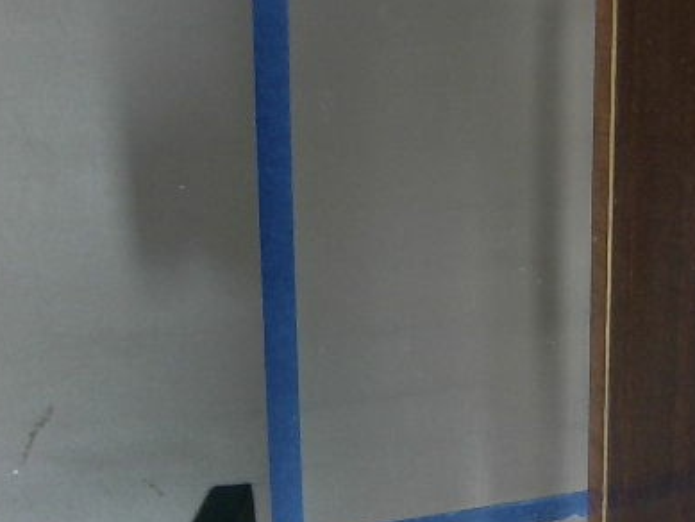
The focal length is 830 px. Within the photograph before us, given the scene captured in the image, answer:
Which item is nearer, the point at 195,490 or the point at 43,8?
the point at 43,8

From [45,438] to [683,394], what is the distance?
184 mm

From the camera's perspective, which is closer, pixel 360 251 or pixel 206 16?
pixel 206 16

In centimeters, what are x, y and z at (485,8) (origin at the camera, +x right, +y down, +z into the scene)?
(4.2, -7.7, 24.7)

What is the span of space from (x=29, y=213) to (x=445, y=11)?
0.433 feet

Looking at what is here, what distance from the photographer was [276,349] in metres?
0.261

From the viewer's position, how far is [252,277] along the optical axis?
25.4cm

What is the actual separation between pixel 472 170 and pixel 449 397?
0.076 m

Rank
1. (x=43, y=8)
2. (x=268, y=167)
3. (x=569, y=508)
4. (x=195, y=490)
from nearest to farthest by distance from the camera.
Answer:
(x=43, y=8)
(x=268, y=167)
(x=195, y=490)
(x=569, y=508)

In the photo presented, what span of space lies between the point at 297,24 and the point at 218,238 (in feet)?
0.219

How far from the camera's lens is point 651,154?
0.232 metres

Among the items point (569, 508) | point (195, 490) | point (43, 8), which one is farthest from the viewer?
point (569, 508)

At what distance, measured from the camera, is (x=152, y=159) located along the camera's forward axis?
0.789 ft

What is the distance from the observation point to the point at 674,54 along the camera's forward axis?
215 mm

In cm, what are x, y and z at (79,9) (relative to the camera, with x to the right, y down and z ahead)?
(-7.2, -6.8, 22.7)

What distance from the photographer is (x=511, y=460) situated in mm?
287

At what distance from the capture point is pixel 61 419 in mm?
254

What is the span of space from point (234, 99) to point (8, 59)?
59 mm

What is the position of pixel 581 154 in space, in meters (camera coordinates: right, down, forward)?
(0.077, -0.035, 0.264)

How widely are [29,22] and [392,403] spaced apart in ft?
0.508

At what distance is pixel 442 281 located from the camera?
26.6 centimetres

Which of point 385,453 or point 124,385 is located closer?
point 124,385

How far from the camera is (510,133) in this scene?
0.258m
